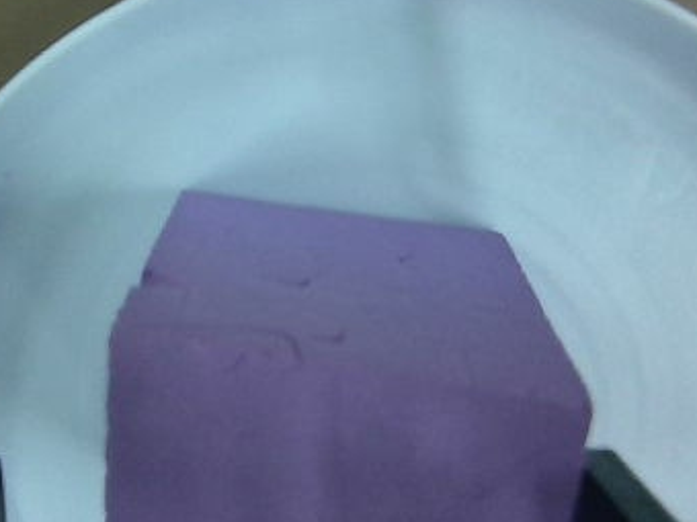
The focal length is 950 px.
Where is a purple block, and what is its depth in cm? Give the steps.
Position in the image: (337, 422)
Endpoints: (107, 407), (586, 426)
Apparent size = sqrt((586 - 107)^2 + (426 - 407)^2) = 479 px
Physical size: about 6.2 cm
Distance = focal length * physical size / apparent size = 950 * 6.2 / 479 = 12.3 cm
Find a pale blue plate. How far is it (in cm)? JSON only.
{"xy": [165, 54], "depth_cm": 16.6}
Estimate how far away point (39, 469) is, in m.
0.191
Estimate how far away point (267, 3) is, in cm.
16.3
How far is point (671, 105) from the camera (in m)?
0.162
